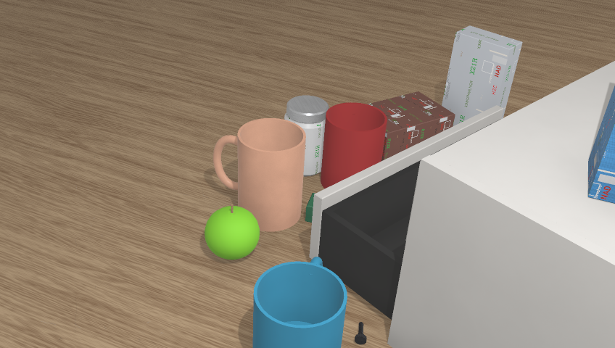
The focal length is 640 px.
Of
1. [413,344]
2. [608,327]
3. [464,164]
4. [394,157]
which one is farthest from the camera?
[394,157]

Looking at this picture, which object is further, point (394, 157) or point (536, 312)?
point (394, 157)

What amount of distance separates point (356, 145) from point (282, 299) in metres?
0.246

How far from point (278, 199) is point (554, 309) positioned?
0.360 meters

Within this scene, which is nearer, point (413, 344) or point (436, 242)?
point (436, 242)

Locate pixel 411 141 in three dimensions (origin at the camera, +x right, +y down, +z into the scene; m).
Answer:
(0.144, -0.046, 0.886)

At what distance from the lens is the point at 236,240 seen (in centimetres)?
69.4

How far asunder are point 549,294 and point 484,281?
0.185 feet

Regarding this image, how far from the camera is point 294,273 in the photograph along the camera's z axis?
613mm

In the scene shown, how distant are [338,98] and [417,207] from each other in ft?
1.856

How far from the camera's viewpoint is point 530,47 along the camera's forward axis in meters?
1.326

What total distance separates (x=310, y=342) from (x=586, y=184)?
261 mm

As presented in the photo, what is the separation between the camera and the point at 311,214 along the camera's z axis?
78.5 cm

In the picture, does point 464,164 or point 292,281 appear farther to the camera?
point 292,281

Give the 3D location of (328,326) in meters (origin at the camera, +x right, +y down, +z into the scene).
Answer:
(0.018, 0.131, 0.550)

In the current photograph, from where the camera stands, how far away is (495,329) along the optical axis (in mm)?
520

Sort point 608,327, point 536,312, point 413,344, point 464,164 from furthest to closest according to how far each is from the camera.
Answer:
point 413,344 → point 464,164 → point 536,312 → point 608,327

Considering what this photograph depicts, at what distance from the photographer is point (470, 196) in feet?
1.615

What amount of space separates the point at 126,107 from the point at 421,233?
62.3 cm

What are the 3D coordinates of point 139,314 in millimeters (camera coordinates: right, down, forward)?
(-171, 143, 651)

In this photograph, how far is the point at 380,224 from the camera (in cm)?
75.6

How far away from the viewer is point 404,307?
59.8 centimetres

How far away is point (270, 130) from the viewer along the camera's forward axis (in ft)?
2.569
